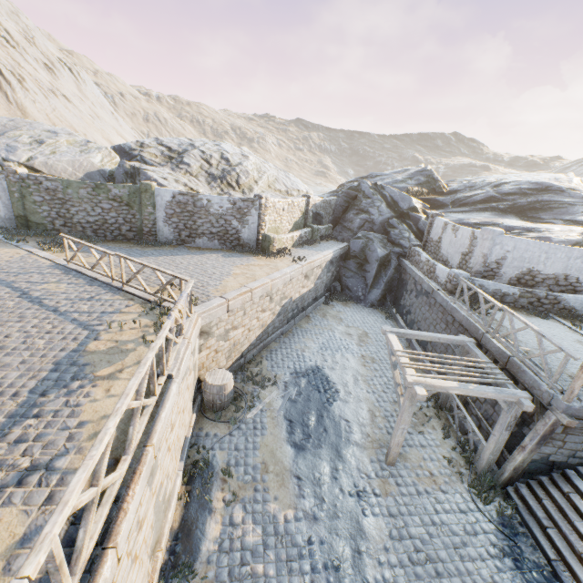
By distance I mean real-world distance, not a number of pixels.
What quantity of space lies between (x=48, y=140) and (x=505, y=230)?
29769 mm

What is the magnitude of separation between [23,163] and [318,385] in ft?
62.7

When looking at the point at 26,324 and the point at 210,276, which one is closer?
the point at 26,324

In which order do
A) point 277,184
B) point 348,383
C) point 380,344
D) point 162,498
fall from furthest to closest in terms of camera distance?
point 277,184 > point 380,344 > point 348,383 > point 162,498

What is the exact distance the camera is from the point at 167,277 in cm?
1191

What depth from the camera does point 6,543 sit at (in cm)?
348

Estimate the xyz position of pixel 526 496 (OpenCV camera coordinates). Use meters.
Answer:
(6.43, 5.59, 7.96)

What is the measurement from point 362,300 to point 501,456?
12.5m

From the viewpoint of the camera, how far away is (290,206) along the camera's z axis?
19344 millimetres

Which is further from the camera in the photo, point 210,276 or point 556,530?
point 210,276

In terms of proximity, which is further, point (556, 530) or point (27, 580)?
point (556, 530)

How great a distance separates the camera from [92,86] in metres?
66.1

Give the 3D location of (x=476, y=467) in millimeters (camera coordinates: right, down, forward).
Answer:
(5609, 5334, 8820)

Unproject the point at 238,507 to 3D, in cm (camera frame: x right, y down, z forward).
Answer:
(-132, 534, 720)

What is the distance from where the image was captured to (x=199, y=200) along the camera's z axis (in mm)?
15875

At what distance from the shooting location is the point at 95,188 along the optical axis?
15.1 meters

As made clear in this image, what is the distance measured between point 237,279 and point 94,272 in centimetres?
549

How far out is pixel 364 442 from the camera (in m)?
9.45

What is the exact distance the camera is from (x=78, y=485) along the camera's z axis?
10.1 ft

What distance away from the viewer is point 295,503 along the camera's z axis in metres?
7.45

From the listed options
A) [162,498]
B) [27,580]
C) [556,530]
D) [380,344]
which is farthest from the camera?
[380,344]

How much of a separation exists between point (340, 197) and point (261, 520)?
24.0 metres

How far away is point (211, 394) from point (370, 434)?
5.46 meters
